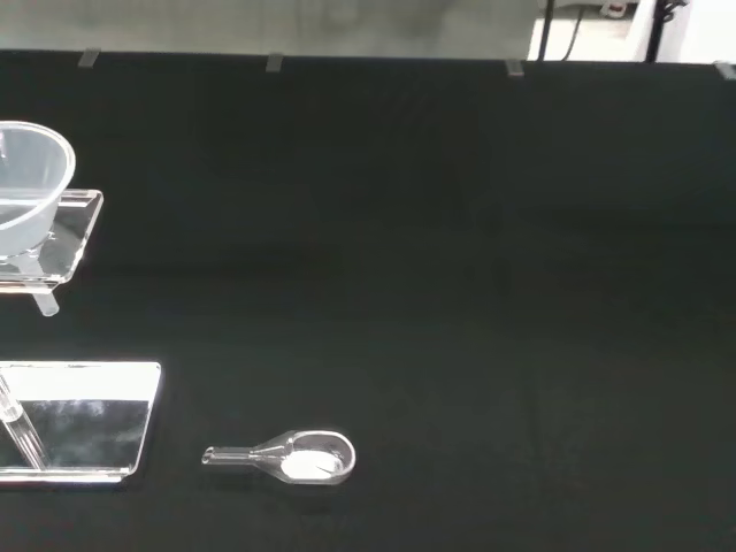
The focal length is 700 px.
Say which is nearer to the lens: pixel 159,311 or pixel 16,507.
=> pixel 16,507
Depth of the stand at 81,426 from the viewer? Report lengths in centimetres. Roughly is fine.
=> 52
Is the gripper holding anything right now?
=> No, nothing visible
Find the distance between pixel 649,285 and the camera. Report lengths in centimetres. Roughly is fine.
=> 65
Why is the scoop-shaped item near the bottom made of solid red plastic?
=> It isn't red; the scoop-shaped item is clear and see-through.
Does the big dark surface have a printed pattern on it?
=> No, it looks plain black, with no printed pattern.
